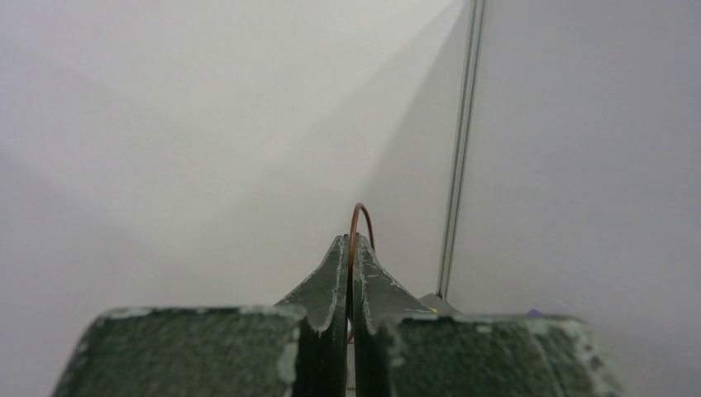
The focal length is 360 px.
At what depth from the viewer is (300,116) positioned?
73.0 centimetres

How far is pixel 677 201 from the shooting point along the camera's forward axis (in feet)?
2.143

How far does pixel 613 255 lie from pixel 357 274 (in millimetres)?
862

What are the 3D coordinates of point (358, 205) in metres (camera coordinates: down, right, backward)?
(0.016, 0.005, -0.836)

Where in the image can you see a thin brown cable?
[353, 240]

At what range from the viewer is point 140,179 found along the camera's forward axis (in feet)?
1.965

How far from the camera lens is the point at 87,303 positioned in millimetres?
607

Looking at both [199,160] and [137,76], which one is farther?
[199,160]

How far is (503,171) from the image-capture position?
3.086 feet

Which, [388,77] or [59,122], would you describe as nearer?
[59,122]

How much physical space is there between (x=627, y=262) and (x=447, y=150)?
1.622ft

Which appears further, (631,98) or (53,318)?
(631,98)

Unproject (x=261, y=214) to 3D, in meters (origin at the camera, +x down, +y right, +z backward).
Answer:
(0.034, -0.198, -0.747)

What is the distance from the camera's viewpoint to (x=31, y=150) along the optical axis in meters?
0.507

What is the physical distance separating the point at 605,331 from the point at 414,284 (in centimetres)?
51.7

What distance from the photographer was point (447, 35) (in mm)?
884

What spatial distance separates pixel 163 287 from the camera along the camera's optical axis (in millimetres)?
674

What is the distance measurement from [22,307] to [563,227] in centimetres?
105.7
